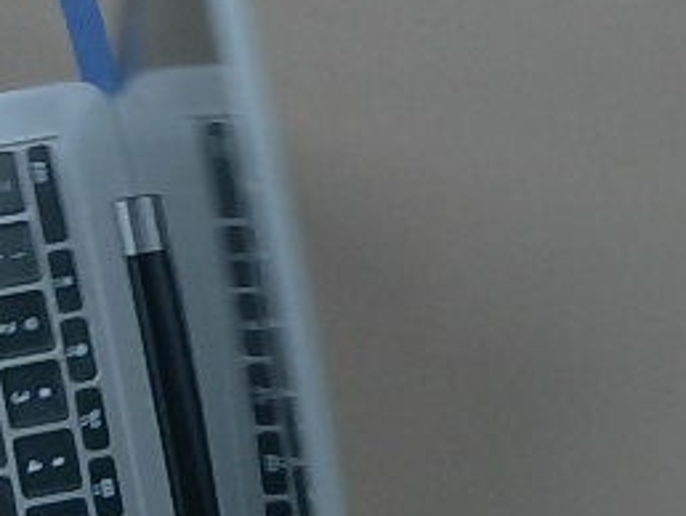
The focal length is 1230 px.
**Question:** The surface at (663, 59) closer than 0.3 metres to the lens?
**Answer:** No.

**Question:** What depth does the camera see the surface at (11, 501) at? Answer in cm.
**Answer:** 30.6 centimetres or so.

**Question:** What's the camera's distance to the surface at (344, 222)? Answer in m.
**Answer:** Estimated at 0.358 metres.

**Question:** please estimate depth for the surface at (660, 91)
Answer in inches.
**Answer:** Maybe 14.7 inches.

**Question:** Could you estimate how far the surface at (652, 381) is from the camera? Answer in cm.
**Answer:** 36.9 centimetres, roughly.

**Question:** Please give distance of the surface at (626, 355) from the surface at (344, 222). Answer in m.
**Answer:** Close to 0.092 metres.

